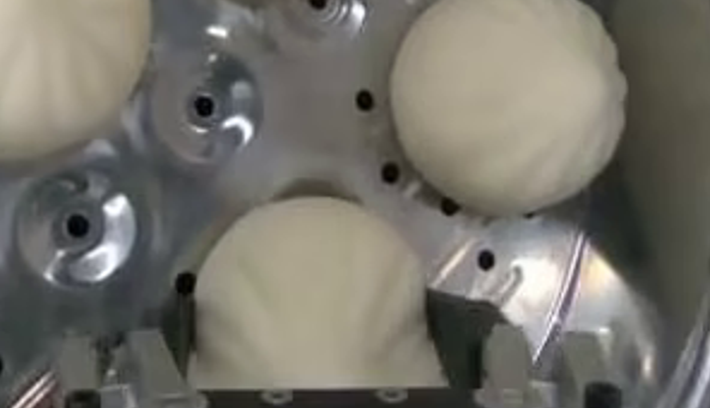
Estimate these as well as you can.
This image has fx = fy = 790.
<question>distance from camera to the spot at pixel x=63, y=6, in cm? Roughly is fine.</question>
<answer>18 centimetres from the camera.</answer>
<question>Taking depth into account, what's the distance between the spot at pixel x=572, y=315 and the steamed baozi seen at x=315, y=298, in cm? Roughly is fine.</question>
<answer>Roughly 9 centimetres in a straight line.</answer>
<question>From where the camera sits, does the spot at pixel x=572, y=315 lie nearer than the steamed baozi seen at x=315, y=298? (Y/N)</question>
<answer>N</answer>
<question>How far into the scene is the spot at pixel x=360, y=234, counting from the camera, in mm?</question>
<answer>I'd estimate 243 millimetres.</answer>
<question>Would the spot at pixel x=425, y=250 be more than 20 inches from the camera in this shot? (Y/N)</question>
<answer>N</answer>
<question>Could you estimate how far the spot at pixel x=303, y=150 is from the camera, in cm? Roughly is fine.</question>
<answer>25 centimetres, roughly.</answer>
